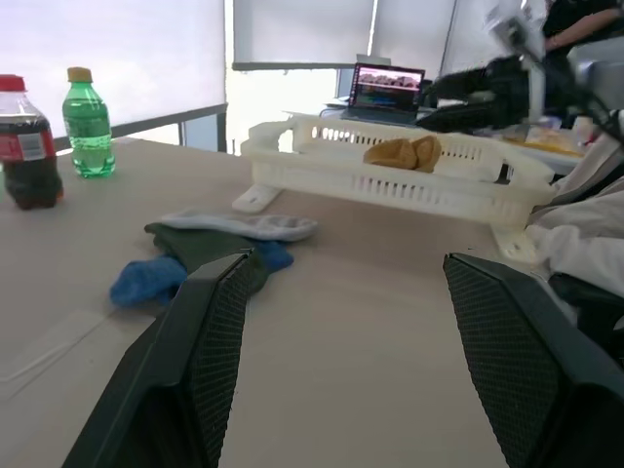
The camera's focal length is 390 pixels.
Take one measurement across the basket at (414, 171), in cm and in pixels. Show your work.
Actual span ≈ 35.3 cm
Opposite edges: (249, 132), (545, 202)
Span in the image = √((545 - 249)² + (202 - 132)²) = 304 px
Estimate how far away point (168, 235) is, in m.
0.40
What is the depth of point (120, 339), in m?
0.29
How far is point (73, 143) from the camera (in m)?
0.57
